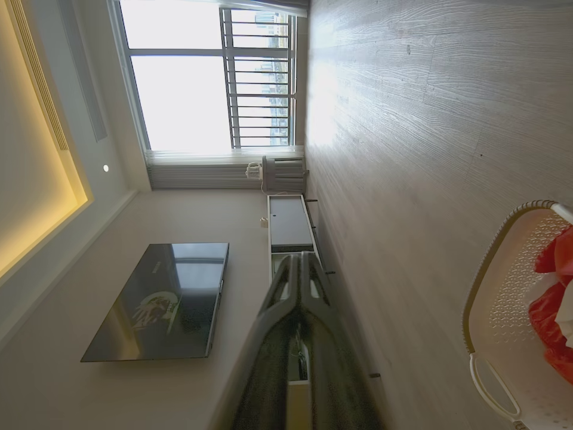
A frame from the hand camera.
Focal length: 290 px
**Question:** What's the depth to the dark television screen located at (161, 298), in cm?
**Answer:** roughly 223 cm

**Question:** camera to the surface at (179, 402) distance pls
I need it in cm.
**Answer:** roughly 162 cm

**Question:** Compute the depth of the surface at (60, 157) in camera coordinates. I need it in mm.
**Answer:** roughly 3136 mm

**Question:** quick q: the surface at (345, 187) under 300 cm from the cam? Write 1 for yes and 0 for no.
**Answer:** 1

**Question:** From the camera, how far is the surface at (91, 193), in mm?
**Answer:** roughly 3348 mm

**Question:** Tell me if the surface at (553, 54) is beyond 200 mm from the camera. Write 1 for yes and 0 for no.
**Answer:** 1

